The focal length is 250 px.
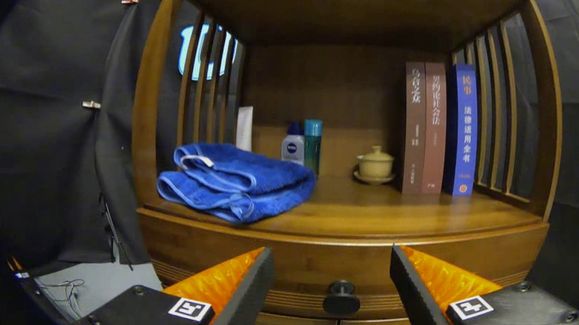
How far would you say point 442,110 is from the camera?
361mm

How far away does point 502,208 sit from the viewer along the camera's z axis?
256mm

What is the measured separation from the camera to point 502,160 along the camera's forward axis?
1.051 feet

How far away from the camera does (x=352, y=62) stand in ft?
1.771

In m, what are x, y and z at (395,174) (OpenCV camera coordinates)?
(0.217, 0.031, 0.482)

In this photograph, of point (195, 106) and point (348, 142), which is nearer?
point (195, 106)

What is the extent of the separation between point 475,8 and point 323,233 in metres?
0.457

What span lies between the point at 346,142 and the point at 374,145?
0.067 metres

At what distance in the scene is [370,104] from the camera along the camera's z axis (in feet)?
1.784

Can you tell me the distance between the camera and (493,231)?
205 millimetres

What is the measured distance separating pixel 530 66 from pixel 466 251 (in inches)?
35.66

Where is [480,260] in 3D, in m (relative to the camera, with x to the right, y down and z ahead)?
(0.206, 0.135, 0.198)

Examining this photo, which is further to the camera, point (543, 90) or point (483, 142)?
point (483, 142)

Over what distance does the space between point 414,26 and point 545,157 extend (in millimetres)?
372

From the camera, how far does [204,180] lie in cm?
30.4

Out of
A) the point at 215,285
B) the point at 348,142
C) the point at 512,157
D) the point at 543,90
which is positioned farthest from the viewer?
the point at 348,142

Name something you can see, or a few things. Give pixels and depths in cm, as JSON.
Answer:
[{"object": "countertop", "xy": [374, 213], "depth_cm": 30.9}, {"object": "closed drawer", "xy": [340, 277], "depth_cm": 23.6}]

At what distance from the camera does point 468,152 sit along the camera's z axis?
344 millimetres
